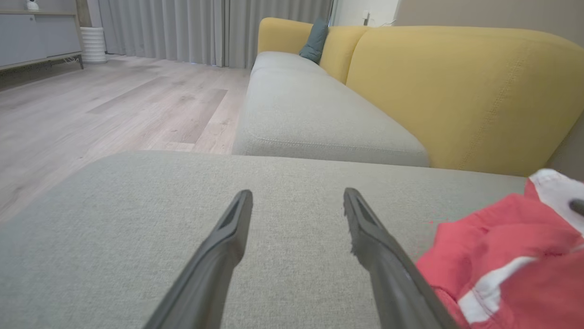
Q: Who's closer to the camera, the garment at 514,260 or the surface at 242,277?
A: the garment at 514,260
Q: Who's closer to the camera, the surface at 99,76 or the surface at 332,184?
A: the surface at 332,184
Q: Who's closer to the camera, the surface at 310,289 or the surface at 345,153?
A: the surface at 310,289
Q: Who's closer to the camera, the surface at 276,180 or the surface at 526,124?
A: the surface at 276,180
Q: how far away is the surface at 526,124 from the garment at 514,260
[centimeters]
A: ~63.8 cm
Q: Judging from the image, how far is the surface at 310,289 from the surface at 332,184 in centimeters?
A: ~18.0 cm
